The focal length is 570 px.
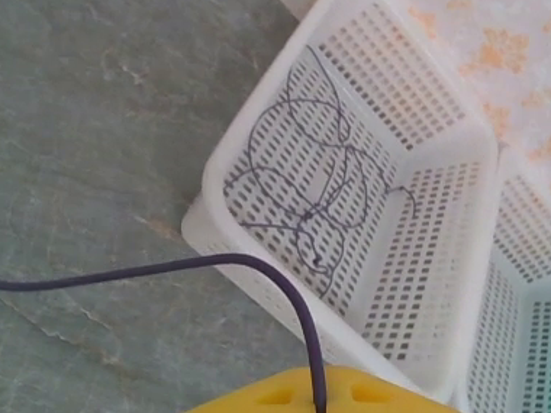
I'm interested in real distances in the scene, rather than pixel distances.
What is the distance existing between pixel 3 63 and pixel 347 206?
328 mm

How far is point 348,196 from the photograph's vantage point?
22.83 inches

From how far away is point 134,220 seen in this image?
0.427 meters

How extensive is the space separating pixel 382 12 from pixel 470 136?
171mm

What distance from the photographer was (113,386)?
1.259 ft

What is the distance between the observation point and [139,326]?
40.7 centimetres

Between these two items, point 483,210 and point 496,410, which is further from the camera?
point 496,410

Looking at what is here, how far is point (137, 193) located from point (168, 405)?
15.3 cm

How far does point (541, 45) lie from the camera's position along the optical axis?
1.798 ft

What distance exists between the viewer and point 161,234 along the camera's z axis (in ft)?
1.438

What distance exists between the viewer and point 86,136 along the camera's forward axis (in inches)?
16.56

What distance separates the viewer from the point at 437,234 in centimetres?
56.2

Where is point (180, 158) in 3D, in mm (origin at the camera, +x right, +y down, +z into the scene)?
(-76, -39, 468)

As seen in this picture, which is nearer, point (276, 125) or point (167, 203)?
point (167, 203)

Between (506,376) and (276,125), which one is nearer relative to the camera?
(276,125)

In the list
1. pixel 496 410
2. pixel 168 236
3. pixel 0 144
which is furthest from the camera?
pixel 496 410

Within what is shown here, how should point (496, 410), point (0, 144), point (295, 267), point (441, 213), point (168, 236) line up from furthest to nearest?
1. point (496, 410)
2. point (441, 213)
3. point (295, 267)
4. point (168, 236)
5. point (0, 144)

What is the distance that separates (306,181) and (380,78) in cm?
15.7

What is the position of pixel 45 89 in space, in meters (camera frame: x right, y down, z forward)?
(-0.162, -0.084, 0.411)

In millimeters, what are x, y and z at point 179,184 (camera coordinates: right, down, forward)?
(-76, -18, 460)

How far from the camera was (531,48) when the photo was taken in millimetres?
554

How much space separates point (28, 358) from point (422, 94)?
1.492 feet

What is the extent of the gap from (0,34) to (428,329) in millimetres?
401
